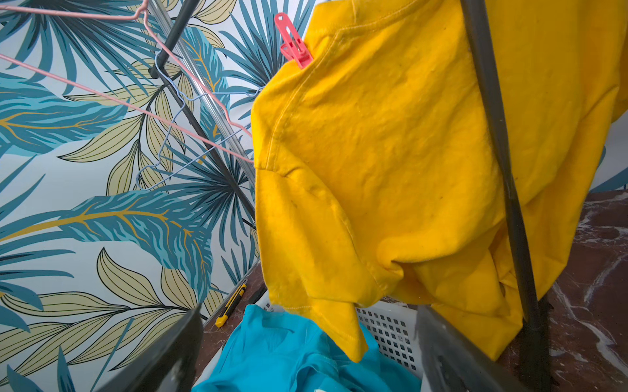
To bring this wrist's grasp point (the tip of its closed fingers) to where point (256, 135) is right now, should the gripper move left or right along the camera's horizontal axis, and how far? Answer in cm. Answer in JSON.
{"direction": "left", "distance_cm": 3.9}

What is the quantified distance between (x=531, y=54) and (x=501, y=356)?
1.174 ft

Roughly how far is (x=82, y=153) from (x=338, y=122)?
0.745 metres

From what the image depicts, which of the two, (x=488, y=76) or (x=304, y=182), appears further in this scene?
(x=488, y=76)

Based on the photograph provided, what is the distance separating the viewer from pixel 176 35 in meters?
0.418

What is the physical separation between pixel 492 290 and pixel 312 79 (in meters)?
0.353

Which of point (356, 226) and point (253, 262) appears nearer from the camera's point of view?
point (356, 226)

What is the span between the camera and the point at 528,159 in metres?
0.249

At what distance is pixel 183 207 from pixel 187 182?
8.6 centimetres

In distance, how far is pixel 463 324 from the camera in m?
0.322

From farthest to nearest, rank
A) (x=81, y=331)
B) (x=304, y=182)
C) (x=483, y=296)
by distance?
(x=81, y=331) > (x=483, y=296) > (x=304, y=182)

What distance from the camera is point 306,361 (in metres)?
0.276

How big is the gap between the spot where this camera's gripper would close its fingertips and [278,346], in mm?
336

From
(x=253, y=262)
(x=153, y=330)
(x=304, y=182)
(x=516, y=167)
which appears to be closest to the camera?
(x=304, y=182)

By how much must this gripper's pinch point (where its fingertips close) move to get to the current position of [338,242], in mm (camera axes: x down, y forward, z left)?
(-13, 83, -23)

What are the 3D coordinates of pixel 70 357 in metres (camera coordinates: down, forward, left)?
(0.368, 0.526, 0.569)

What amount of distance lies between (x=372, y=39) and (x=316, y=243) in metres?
0.155

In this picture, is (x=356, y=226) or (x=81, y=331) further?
(x=81, y=331)

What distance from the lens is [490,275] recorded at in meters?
0.311

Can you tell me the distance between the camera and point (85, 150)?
588mm

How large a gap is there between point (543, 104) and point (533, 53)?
52mm

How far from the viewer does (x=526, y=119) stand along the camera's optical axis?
0.781 feet

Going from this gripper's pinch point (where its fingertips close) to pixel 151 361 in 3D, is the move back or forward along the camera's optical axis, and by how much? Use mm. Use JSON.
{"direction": "back", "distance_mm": 29}

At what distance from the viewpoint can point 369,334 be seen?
13.23 inches

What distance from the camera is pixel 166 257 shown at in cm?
70.0

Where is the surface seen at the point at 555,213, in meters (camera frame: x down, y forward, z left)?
(0.026, 0.297, -0.334)

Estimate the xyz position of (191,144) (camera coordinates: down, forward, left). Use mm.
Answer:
(-164, 805, 429)
